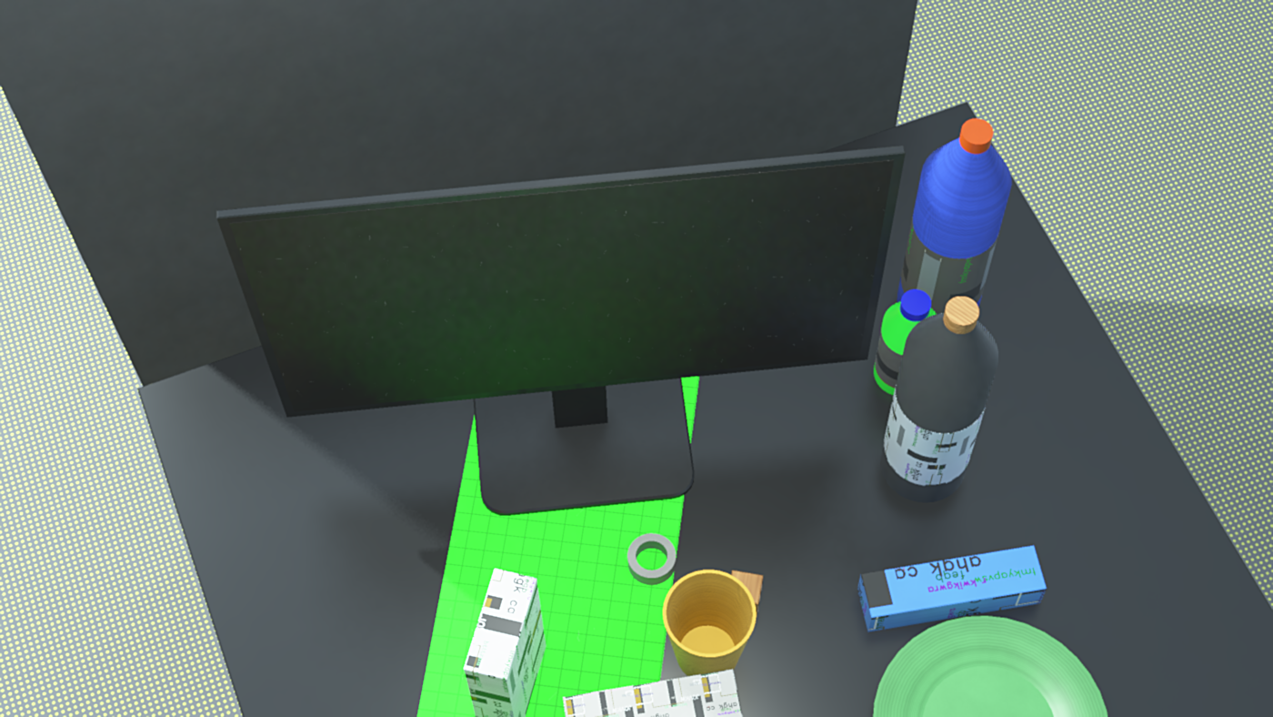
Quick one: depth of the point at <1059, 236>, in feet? 9.9 feet
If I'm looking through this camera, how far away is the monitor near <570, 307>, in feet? 6.1 feet
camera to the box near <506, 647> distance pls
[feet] 5.9 feet
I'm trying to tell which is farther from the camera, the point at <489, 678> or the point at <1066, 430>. The point at <1066, 430>
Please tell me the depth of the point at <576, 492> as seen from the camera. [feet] 6.7 feet
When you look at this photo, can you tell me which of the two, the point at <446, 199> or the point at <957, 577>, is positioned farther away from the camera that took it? The point at <957, 577>
